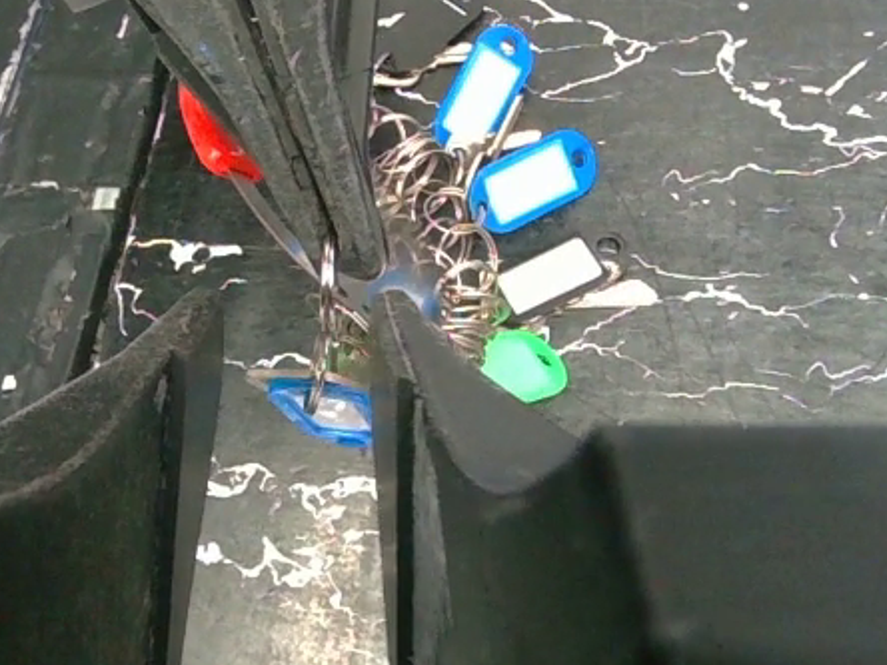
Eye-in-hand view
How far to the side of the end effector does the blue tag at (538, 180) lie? right: 71 mm
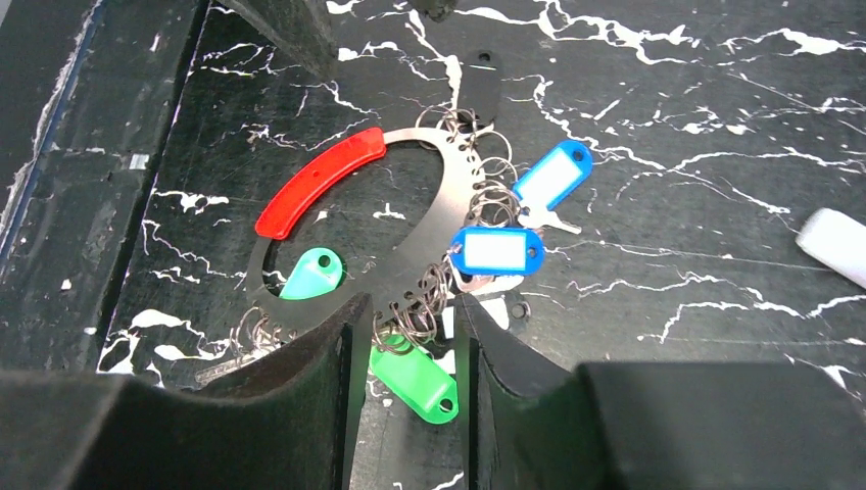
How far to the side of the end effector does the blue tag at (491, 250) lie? right: 35 mm
